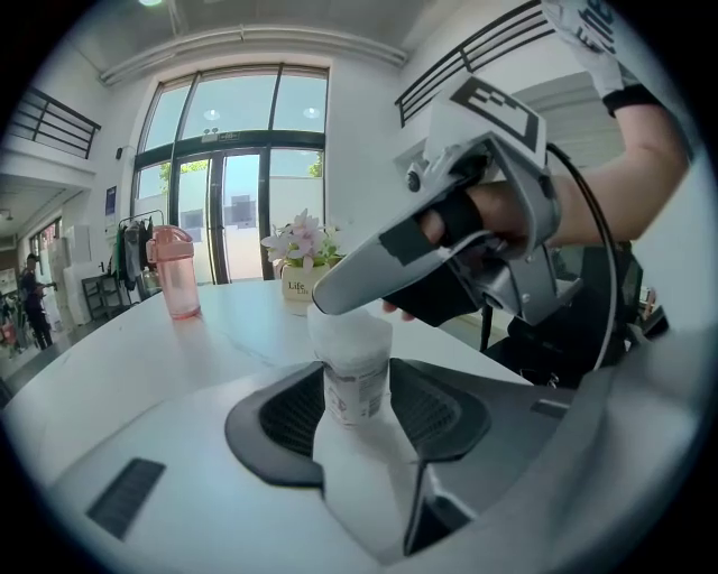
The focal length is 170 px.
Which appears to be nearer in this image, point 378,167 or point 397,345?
point 397,345

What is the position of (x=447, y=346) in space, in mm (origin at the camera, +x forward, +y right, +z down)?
(202, 119, 86)

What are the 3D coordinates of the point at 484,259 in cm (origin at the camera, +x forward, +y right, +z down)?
(11.4, 9.9, -1.8)

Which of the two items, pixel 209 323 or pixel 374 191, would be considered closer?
pixel 209 323

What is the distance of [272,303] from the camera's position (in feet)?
1.21

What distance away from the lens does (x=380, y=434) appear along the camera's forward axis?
10.7 cm

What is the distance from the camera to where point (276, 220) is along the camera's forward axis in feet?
7.60

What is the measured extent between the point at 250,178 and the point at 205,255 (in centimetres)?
132.0

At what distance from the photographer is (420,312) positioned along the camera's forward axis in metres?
0.13

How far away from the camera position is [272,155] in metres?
2.06

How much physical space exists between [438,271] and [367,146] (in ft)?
9.97

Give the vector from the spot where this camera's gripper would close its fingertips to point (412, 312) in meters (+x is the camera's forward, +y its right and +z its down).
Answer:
(0.017, 0.034, -0.030)

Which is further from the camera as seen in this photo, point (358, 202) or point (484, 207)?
point (358, 202)

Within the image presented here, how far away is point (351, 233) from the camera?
251.8 centimetres

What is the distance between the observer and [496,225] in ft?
0.29

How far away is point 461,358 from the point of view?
0.18 metres

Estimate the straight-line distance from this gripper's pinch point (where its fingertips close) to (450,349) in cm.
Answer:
14.7

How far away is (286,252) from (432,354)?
29.8 cm

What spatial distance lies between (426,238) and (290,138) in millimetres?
3112

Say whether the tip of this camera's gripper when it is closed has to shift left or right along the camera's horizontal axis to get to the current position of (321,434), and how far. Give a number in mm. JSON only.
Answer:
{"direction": "left", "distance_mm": 37}

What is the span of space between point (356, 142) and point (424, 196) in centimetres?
300.0

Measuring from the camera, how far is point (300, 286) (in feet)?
1.22

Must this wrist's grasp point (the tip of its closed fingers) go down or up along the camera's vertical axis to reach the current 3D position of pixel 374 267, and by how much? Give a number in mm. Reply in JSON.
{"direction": "up", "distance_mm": 62}

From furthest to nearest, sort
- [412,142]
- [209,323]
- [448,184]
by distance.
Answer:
[412,142] → [209,323] → [448,184]

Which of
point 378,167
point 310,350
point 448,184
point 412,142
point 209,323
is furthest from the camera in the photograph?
point 378,167

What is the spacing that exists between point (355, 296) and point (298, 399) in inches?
2.56

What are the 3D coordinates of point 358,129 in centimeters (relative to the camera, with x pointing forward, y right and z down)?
(214.7, 1.3, -243.6)
